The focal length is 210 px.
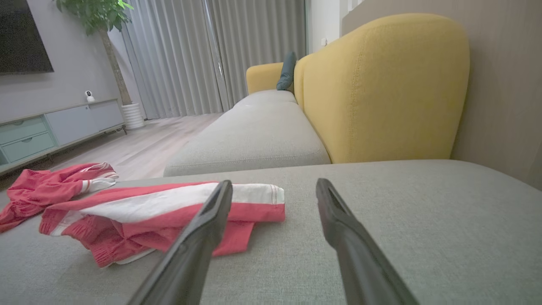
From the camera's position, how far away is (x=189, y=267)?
0.065 m

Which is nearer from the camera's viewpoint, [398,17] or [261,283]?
[261,283]

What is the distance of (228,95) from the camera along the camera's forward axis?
3.746 m

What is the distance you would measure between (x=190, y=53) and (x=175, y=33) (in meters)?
0.369

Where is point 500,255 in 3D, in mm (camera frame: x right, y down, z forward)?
(242, 91, 207)

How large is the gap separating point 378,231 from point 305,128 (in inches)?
25.97

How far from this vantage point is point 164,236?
235 millimetres

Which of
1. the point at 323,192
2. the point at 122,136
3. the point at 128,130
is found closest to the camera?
the point at 323,192

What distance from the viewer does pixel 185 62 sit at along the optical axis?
11.589 feet

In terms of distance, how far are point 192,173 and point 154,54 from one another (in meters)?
3.848

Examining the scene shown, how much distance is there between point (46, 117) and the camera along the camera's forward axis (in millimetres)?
1866

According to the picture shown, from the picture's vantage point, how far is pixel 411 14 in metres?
0.479

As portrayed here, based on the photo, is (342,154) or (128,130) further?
(128,130)

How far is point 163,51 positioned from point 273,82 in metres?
2.175

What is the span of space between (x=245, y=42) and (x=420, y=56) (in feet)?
11.653

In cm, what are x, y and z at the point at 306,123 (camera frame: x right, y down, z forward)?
(16.3, -21.7, 97.1)

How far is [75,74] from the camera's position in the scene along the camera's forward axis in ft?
8.141

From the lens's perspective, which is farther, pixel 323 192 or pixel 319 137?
pixel 319 137

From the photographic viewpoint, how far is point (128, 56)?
11.403ft

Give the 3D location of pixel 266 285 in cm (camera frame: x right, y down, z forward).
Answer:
(-0.5, 11.6, 20.8)

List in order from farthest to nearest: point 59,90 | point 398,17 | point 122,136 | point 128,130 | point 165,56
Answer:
point 165,56
point 128,130
point 122,136
point 59,90
point 398,17

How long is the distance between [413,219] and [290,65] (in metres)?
2.359

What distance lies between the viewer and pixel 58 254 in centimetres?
27.8
